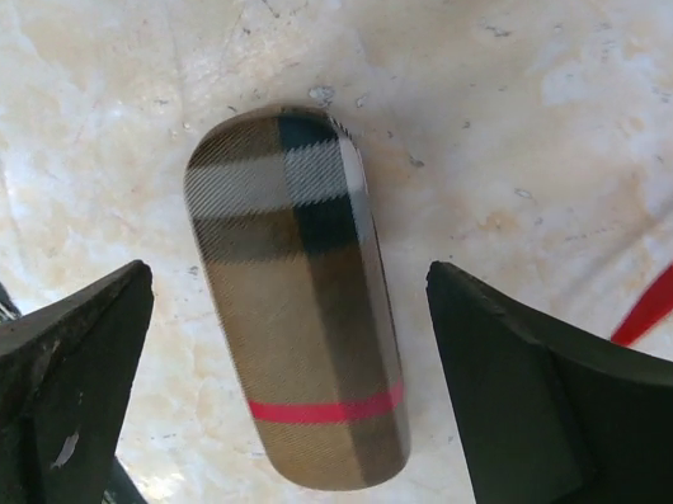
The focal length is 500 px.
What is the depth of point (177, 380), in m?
0.228
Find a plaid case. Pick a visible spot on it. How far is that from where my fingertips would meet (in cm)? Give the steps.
Where the fingertips would meet: pixel (293, 271), depth ≈ 14.9 cm
Plaid case: pixel (276, 198), depth ≈ 16.1 cm
Ahead = object depth − fingertip depth = 16.1 − 14.9 = 1.2 cm
Right of the fingertips ≈ -0.6 cm
Down from the fingertips ≈ -2.2 cm
Total distance = √(ahead² + right² + down²) = √(1.2² + (-0.6)² + (-2.2)²) = 2.6 cm
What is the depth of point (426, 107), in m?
0.183
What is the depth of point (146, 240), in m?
0.208
